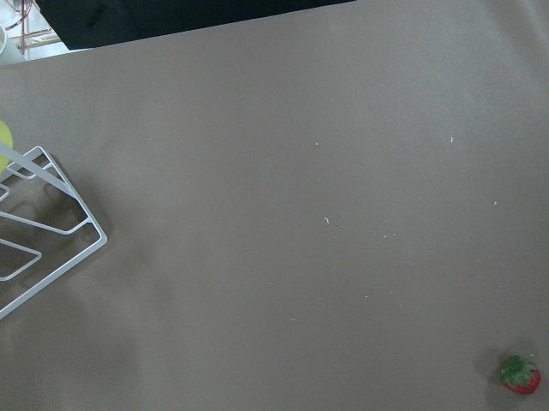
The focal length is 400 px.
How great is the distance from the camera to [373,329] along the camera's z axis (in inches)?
14.91

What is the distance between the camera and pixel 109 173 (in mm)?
429

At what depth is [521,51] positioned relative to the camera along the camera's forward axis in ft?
1.523

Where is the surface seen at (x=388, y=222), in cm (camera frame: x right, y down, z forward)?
(11.6, 1.5, 40.8)

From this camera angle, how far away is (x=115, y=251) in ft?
1.326

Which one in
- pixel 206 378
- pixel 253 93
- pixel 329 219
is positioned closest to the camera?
pixel 206 378

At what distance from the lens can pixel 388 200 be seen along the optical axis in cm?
41.5

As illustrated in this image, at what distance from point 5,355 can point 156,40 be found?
0.373m

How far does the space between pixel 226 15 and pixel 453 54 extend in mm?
285

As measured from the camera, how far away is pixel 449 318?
380 mm

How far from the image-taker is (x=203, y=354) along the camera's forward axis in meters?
0.374

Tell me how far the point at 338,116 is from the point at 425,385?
0.931 feet

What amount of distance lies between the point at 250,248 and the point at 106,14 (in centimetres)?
35.3

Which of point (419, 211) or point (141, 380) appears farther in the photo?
point (419, 211)

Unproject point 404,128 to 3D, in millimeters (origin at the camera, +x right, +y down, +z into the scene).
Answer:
(142, -87, 438)

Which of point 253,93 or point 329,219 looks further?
point 253,93

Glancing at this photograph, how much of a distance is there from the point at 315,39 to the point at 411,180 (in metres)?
0.203

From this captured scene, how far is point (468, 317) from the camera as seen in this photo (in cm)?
38.0

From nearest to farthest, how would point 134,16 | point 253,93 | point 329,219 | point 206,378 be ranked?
point 206,378, point 329,219, point 253,93, point 134,16

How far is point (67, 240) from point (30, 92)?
0.189 meters

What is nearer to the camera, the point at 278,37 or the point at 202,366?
the point at 202,366

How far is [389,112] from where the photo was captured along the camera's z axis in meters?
0.444

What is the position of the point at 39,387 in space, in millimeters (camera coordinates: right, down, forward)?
(-218, 167, 368)
